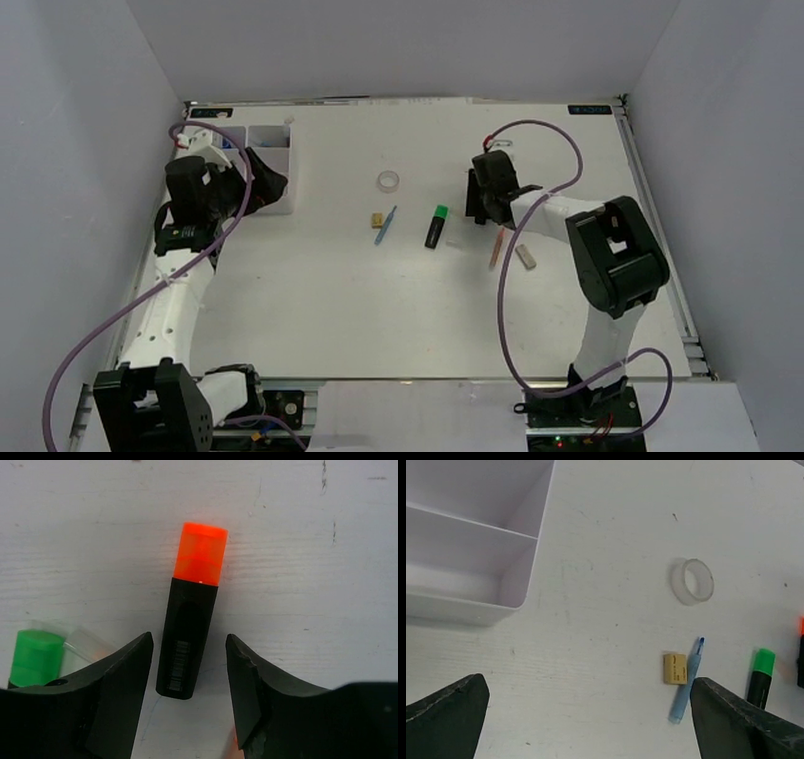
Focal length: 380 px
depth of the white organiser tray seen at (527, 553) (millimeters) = 277
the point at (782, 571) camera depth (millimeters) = 543
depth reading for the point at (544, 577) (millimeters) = 360
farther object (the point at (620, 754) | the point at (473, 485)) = point at (620, 754)
